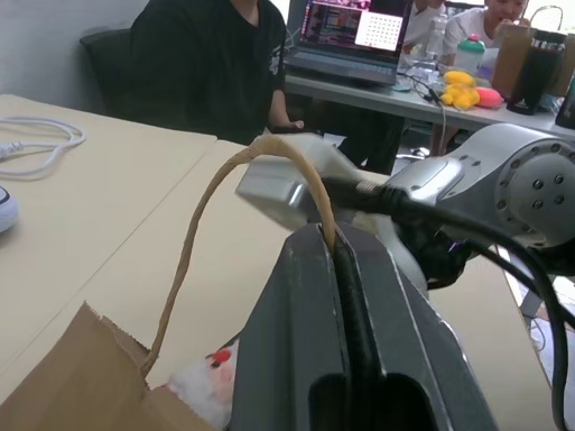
Which is at less depth: the spot at (540,188) or the spot at (62,141)? spot at (540,188)
From where this photo was taken, how far away is the spot at (485,143) (mm)? No need to be exact. Number only. 265
Which sits further from the lens, the spot at (434,345) or the spot at (177,31)? spot at (177,31)
Of the two, the spot at (503,183) and the spot at (84,128), which is closest to the camera? spot at (503,183)
How far apart, point to point, are the spot at (434,345) and the spot at (177,31) (mm)? No need to be exact. Number only. 952
In the actual world, the spot at (62,141) is how far from the spot at (503,183) (mm)? No need to be exact. Number only. 617
